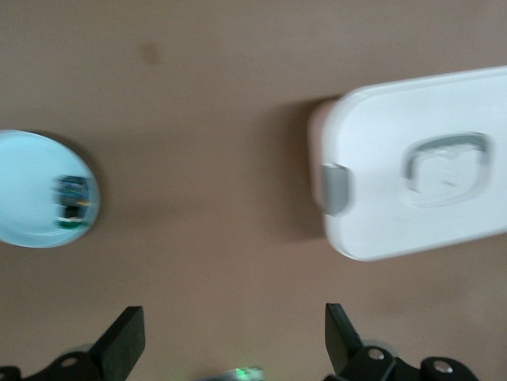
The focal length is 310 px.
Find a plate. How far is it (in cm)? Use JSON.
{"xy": [36, 162], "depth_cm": 46.1}
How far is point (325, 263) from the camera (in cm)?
60.8
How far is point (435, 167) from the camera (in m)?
0.398
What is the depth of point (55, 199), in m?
0.484
